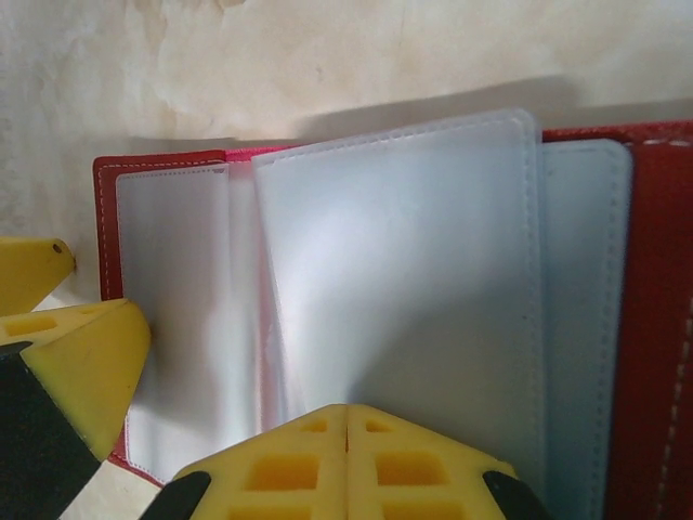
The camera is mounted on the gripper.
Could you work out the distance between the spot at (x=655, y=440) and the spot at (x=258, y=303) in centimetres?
About 8.5 cm.

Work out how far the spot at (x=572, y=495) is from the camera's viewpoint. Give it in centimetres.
About 6.9 cm.

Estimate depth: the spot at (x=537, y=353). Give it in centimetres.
About 6.8 cm.

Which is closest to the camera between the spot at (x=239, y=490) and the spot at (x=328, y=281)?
The spot at (x=239, y=490).

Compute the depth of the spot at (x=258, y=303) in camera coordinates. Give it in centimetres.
About 11.0 cm.

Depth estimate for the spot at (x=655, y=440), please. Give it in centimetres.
About 6.1 cm.

